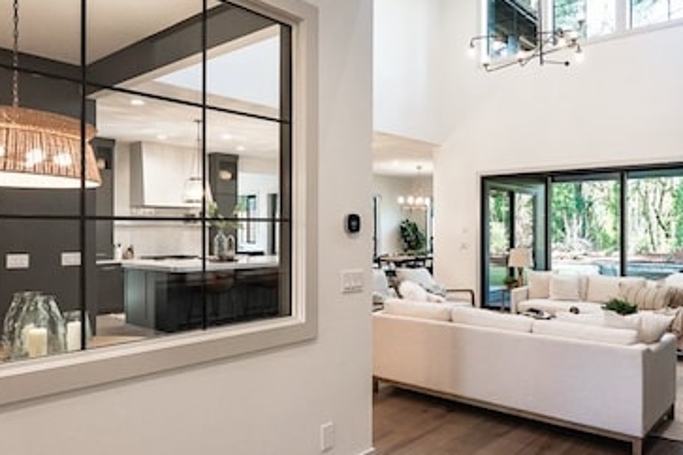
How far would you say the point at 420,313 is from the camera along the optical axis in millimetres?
4748

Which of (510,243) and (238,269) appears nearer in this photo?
(238,269)

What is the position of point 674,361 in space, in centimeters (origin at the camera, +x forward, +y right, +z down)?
(395, 243, 98)

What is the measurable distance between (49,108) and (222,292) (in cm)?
103

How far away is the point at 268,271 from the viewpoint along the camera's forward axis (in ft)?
9.41

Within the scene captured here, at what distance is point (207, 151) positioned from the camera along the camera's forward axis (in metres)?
2.62

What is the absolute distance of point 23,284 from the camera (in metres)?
2.19

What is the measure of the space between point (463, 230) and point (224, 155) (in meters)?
7.65

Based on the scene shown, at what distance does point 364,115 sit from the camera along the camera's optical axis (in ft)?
10.1

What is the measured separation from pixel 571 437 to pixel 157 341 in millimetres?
2843

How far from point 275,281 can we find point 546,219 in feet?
23.6

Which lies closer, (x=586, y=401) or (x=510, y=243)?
(x=586, y=401)

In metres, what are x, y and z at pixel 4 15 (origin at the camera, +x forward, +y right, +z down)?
(2.04, -1.14, -0.73)

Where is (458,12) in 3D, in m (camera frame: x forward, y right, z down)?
(9.69, 2.10, -3.87)

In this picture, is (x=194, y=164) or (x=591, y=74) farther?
(x=591, y=74)

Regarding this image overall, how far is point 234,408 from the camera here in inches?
101

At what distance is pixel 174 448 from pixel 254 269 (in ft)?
2.70

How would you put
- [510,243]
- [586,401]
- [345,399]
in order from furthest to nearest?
[510,243] → [586,401] → [345,399]

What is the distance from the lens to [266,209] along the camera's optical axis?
9.32 ft

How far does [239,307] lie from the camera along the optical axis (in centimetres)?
272

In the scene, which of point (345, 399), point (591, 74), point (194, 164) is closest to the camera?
point (194, 164)

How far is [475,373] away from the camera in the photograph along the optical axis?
13.9 ft

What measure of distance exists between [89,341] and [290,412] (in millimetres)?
989
